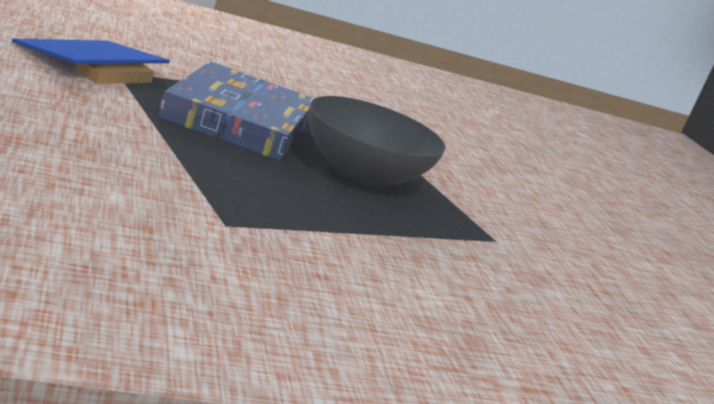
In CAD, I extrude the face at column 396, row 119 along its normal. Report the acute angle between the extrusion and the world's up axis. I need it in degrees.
79
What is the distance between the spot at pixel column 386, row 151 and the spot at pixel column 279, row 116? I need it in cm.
16.7
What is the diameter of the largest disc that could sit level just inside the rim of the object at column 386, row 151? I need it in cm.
17.4
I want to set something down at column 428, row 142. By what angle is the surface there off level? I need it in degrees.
73
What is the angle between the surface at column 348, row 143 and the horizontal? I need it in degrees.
79
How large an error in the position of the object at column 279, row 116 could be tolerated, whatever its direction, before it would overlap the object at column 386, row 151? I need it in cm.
1.7
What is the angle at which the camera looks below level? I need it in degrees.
21
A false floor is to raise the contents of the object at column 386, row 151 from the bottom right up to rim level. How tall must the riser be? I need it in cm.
5.9
